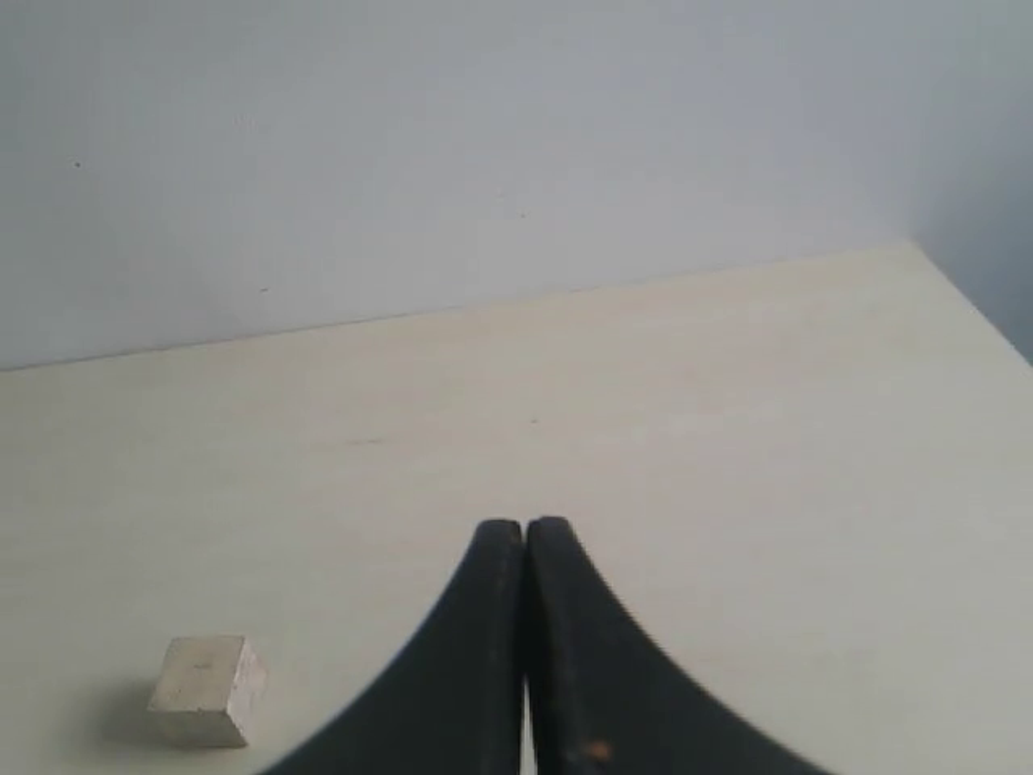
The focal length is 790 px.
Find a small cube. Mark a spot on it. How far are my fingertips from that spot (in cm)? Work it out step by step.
Where the fingertips would meet: at (524, 579), depth ≈ 12.0 cm
Small cube: at (207, 690), depth ≈ 38.5 cm
Forward = object depth - fingertip depth = 38.5 - 12.0 = 26.5 cm
Right of the fingertips ≈ -14.9 cm
Down from the fingertips ≈ 12.6 cm
Distance = √(forward² + right² + down²) = √(26.5² + (-14.9)² + 12.6²) = 32.9 cm
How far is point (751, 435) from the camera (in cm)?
53.2
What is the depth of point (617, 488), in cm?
50.7
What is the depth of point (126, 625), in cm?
45.8
